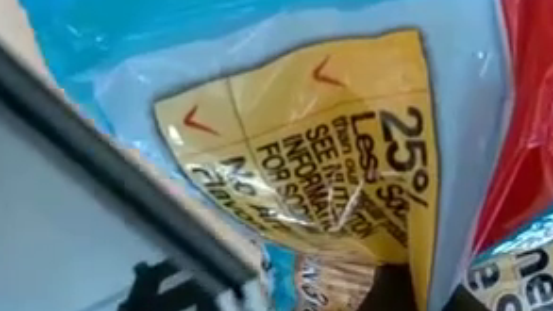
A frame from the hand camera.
- point <278, 149> range from camera (mm): 82
- point <368, 138> camera range (mm): 77
- more distant of point <357, 170> / point <172, 210>: point <172, 210>
- Distance (point <368, 138>, point <172, 210>) (mm): 130
